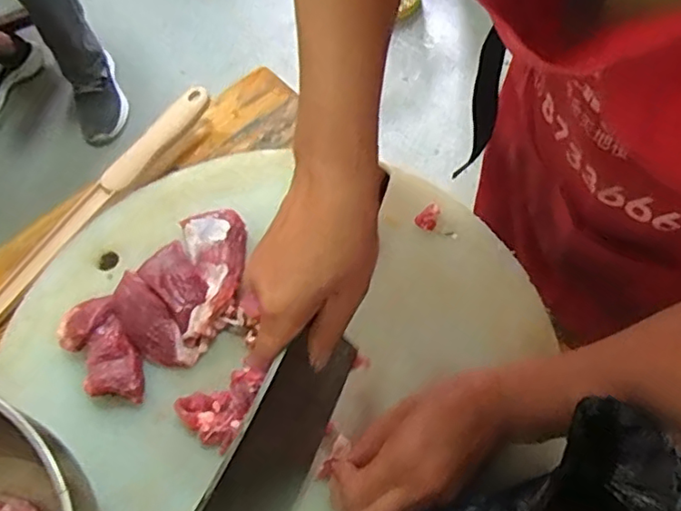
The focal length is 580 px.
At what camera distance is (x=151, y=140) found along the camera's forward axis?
52.1cm

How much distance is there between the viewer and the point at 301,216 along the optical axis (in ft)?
1.021

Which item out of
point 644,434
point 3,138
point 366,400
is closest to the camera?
point 644,434

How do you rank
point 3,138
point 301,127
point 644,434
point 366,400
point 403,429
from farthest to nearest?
point 3,138 → point 366,400 → point 403,429 → point 301,127 → point 644,434

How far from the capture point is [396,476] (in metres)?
0.339

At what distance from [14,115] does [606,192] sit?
171.2cm

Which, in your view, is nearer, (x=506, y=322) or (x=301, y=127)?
(x=301, y=127)

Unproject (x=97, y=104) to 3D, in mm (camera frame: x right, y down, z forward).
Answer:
(-610, -375, 1581)

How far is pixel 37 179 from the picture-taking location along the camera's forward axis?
1575 millimetres

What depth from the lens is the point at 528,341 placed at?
416mm

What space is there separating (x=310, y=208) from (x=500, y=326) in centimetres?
19.6

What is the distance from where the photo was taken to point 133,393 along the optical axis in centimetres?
42.3

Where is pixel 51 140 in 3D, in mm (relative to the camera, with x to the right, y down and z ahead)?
(-732, -286, 1591)

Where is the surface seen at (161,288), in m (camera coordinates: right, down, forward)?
(-0.130, 0.026, 0.442)

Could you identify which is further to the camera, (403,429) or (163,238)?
(163,238)

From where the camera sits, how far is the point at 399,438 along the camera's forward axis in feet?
1.149

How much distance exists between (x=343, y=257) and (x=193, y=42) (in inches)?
64.85

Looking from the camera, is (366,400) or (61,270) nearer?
(366,400)

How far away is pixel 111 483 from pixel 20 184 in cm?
137.6

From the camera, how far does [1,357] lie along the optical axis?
0.447 metres

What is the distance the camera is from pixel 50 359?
1.474 feet

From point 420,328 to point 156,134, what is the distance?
281 millimetres

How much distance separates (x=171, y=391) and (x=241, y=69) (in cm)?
146.3
